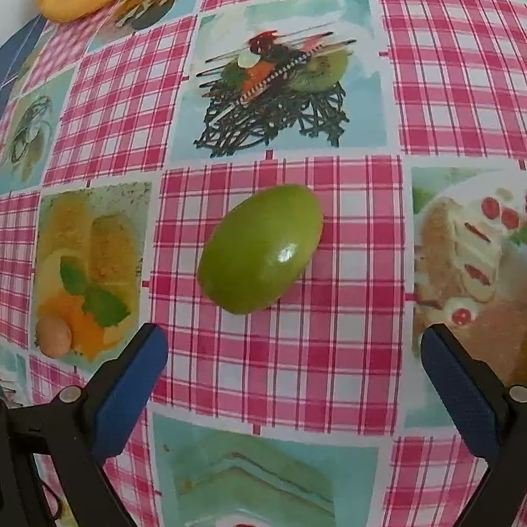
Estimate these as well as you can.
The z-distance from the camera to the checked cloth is 13.3 cm.
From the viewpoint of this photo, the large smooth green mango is 11.0 cm away.
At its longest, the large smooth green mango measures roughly 5.5 cm.
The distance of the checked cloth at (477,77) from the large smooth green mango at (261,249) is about 14.1 cm.
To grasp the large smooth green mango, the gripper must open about 3.5 cm.
